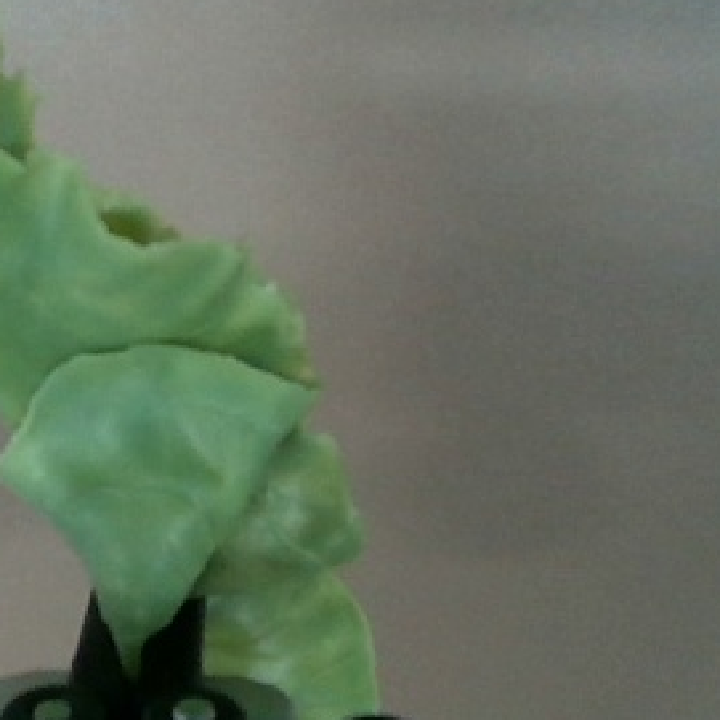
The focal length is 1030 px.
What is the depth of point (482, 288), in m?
0.269
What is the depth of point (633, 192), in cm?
25.9
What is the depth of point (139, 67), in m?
0.253
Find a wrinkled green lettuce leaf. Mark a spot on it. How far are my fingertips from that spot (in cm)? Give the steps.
Where the fingertips would meet: pixel (148, 663), depth: about 16.4 cm
Wrinkled green lettuce leaf: pixel (142, 362), depth: about 13.0 cm
Ahead = object depth - fingertip depth = 13.0 - 16.4 = -3.4 cm
Right of the fingertips: about 0.1 cm
Down from the fingertips: about -5.1 cm
Distance = sqrt(ahead^2 + right^2 + down^2) = sqrt((-3.4)^2 + 0.1^2 + (-5.1)^2) = 6.1 cm
